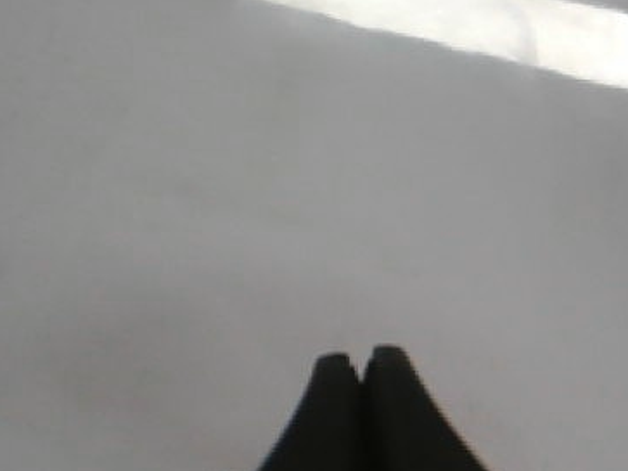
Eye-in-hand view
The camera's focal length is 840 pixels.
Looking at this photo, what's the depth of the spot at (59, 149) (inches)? Somewhere near 8.0 inches.
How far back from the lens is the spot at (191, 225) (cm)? Roughly 20.1 centimeters from the viewpoint.
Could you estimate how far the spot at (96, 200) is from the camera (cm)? The depth is 20.3 centimeters.
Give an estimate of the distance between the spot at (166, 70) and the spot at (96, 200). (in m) 0.035 meters or so.
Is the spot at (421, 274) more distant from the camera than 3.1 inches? Yes.
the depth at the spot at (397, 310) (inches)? That's 7.8 inches.
